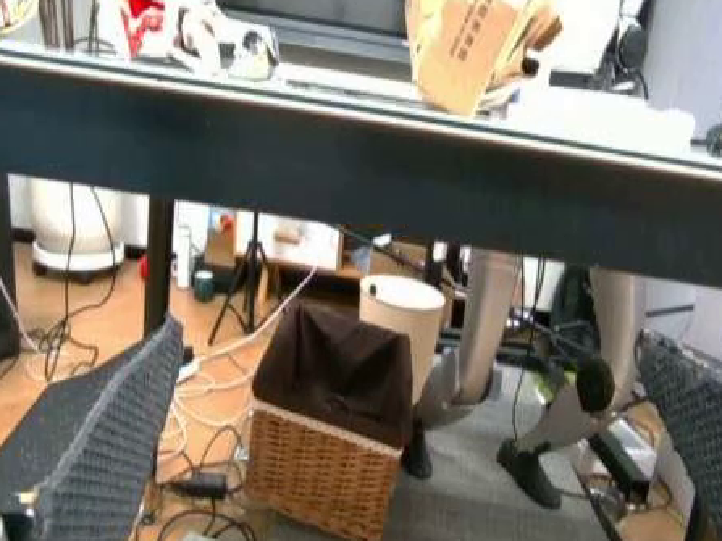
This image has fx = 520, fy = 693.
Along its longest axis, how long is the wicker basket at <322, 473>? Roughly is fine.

Roughly 290 millimetres

